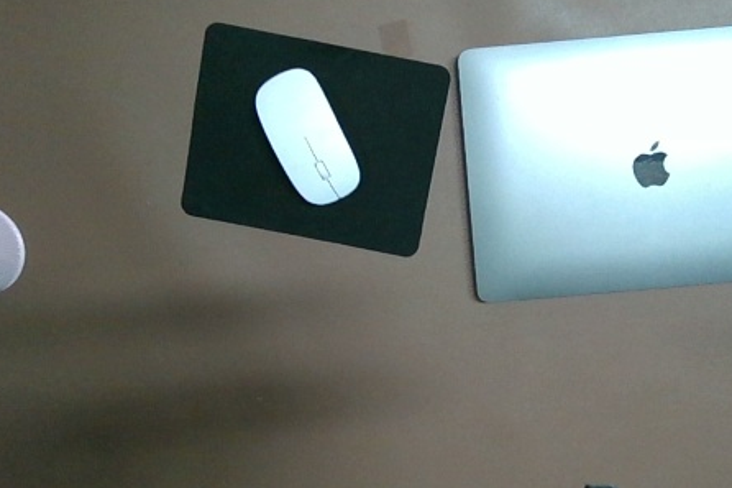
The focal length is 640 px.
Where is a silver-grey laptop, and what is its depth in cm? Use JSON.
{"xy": [658, 160], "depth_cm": 52.8}
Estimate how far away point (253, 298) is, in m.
0.557
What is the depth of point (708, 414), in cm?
56.8
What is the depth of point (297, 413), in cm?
57.3
